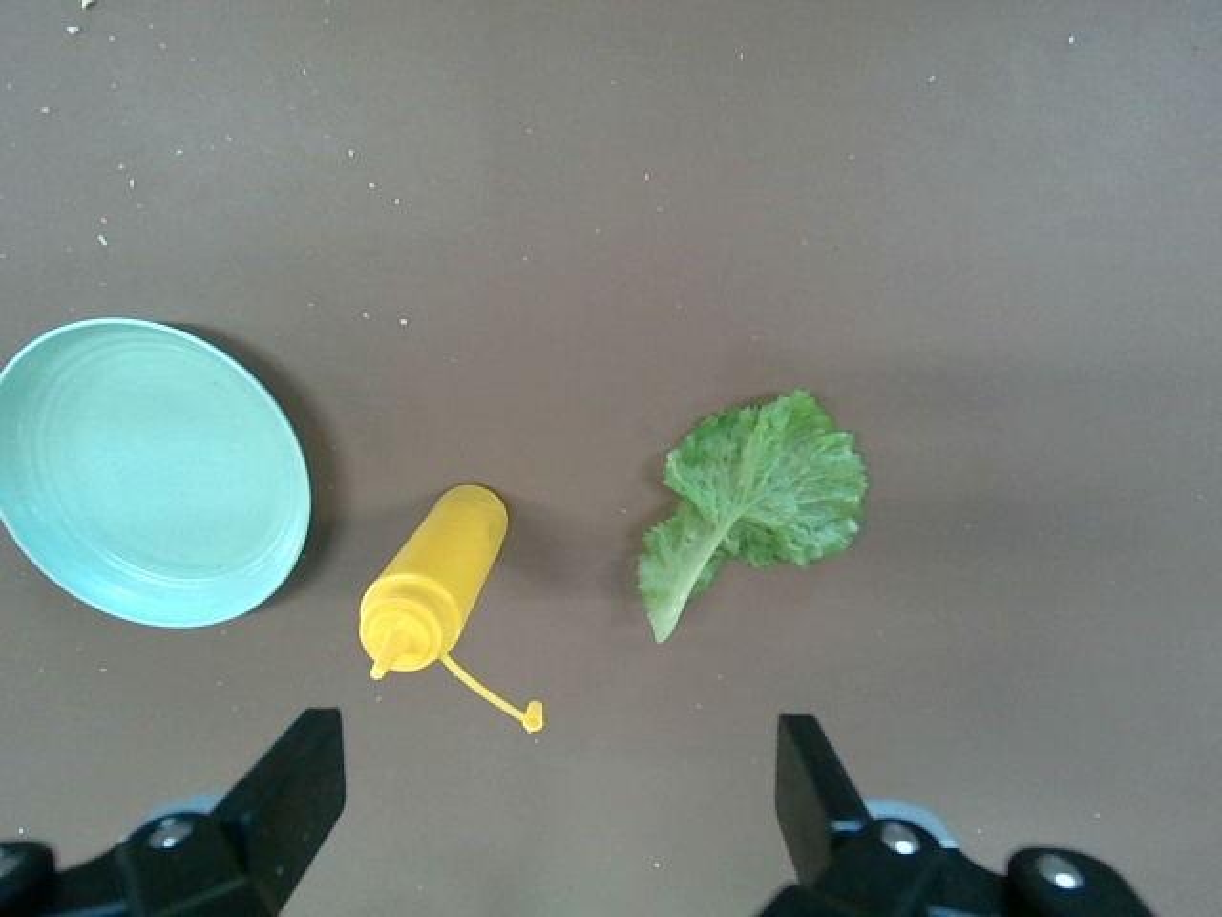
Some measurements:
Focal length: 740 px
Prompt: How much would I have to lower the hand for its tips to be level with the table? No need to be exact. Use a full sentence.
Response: To bring its tips level with the table, the hand must descend 12 in.

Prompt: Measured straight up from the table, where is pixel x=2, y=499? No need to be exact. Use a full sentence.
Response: Measured up from the table, pixel x=2, y=499 is at 1 in.

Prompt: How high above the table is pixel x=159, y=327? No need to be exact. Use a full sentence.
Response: Measured up from the table, pixel x=159, y=327 is at 1 in.

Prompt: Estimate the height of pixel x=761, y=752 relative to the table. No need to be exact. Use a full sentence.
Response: Measured up from the table, pixel x=761, y=752 is at 0 in.

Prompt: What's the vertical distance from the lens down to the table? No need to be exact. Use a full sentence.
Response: The camera is 17 in above the table.

